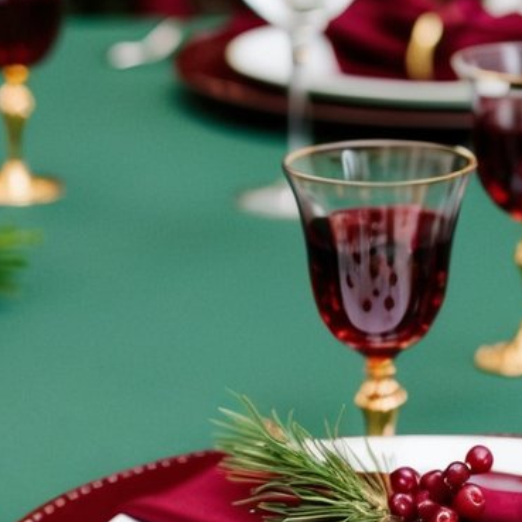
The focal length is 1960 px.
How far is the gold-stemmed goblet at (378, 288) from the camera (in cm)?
79.3
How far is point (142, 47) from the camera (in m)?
1.603
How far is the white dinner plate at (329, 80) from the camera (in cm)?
136.0
